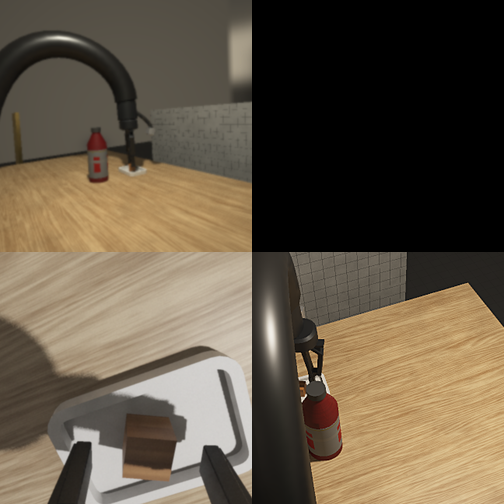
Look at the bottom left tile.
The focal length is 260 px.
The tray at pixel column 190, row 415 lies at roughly 13cm from the camera.
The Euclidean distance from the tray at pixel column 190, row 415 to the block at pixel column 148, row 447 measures 3cm.
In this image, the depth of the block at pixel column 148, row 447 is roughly 11cm.
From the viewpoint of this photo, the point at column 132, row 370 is 12cm away.
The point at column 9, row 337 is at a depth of 12cm.
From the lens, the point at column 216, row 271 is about 11cm away.
